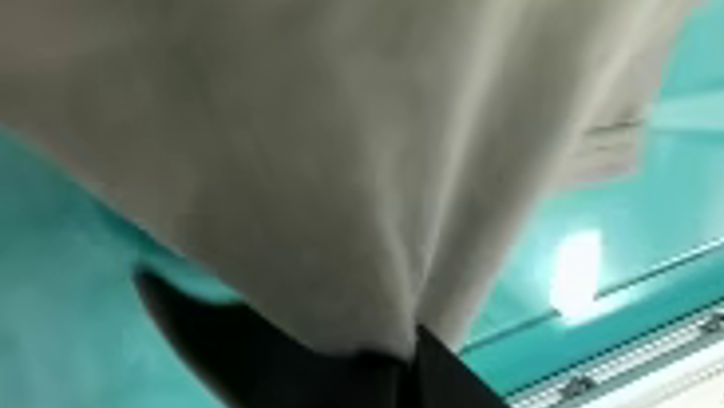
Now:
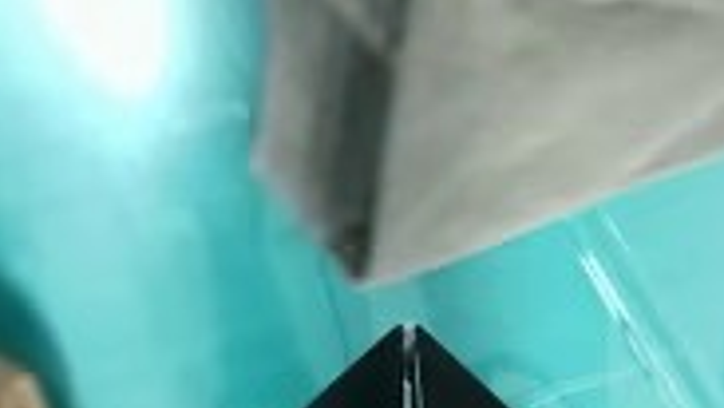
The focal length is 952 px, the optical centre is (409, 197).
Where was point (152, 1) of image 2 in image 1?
out of view
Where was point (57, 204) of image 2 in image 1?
out of view
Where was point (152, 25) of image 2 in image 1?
out of view
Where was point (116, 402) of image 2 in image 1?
out of view
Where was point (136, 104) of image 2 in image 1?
out of view
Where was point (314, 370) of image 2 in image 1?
out of view
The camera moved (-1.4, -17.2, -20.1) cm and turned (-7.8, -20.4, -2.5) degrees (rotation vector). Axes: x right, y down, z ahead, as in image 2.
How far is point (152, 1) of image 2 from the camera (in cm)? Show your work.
Match in image 1: out of view, so can't triangulate
Depth ≈ 26.6 cm
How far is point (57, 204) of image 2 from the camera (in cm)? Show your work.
Match in image 1: out of view, so can't triangulate
Depth ≈ 29.8 cm
